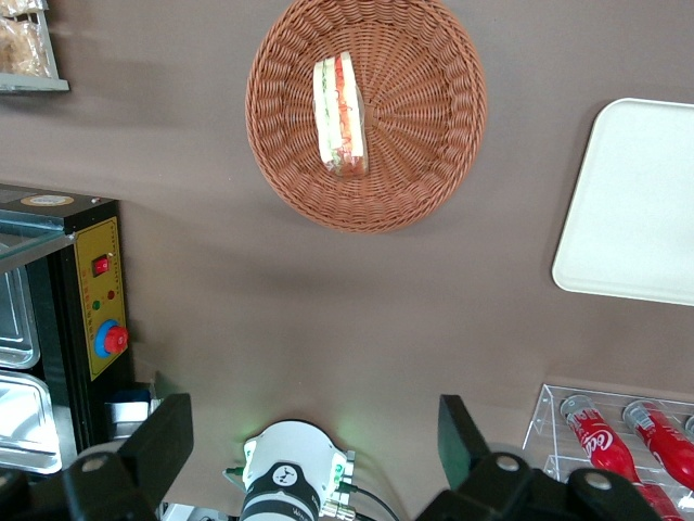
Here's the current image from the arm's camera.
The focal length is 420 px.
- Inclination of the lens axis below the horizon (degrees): 69
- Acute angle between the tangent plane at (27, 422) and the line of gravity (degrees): 89
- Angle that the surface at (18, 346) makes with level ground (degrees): 9
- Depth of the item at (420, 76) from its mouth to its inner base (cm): 4.8
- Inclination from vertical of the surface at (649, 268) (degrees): 90
